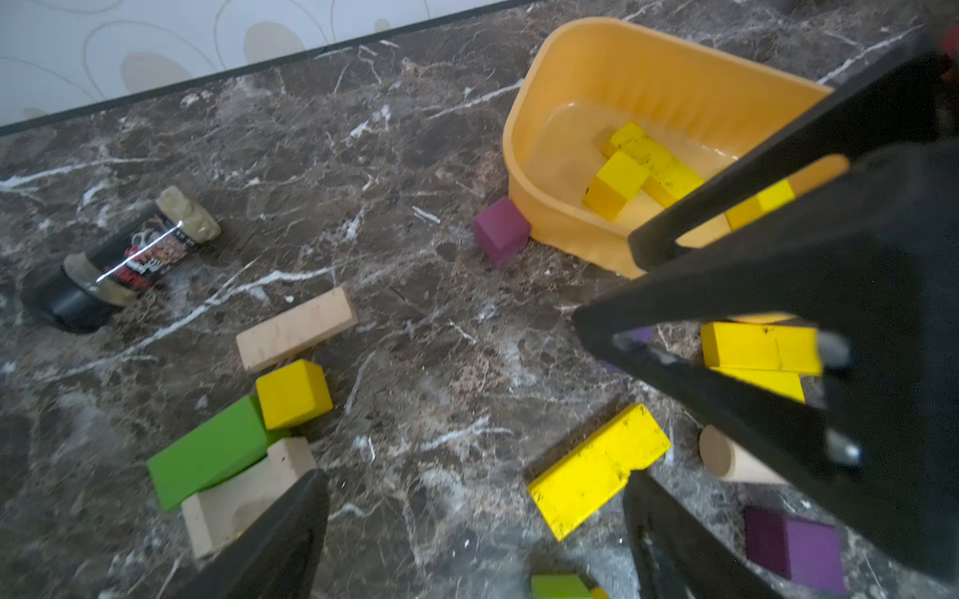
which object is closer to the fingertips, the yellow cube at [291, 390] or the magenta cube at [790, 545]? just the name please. The yellow cube.
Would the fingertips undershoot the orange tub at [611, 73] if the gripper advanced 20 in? No.
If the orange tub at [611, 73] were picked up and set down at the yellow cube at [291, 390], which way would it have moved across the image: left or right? Left.
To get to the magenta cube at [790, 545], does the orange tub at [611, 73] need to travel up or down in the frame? Down.
